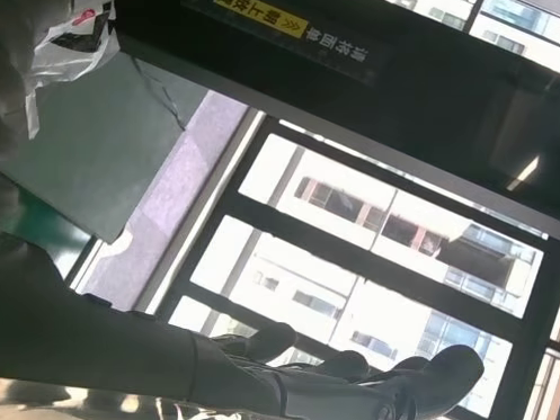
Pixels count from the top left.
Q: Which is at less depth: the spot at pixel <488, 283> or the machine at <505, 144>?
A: the machine at <505, 144>
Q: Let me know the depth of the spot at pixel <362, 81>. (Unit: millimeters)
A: 412 millimeters
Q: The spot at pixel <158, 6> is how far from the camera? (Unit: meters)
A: 0.455 meters
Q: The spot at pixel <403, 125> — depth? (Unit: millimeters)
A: 397 millimeters
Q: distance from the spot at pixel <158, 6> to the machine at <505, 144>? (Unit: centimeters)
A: 32.3 centimeters
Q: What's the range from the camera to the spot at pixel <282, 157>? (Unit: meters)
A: 2.480 meters
